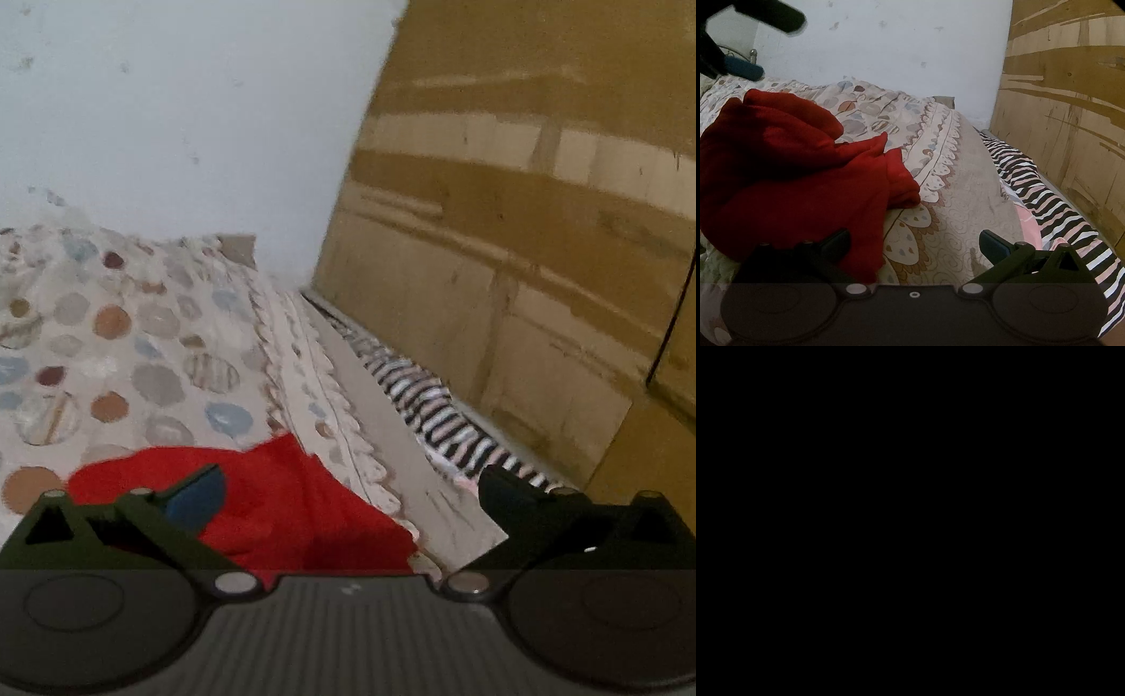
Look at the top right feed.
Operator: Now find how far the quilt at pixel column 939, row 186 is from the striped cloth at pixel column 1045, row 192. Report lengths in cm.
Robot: about 29.7 cm
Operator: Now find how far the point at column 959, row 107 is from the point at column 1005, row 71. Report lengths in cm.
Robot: about 47.7 cm
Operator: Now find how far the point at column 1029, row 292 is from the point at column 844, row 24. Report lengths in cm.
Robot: about 182.8 cm
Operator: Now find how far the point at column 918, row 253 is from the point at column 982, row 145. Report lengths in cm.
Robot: about 50.1 cm
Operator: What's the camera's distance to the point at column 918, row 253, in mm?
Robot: about 170 mm
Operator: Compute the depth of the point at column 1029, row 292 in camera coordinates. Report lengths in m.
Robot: about 0.048 m
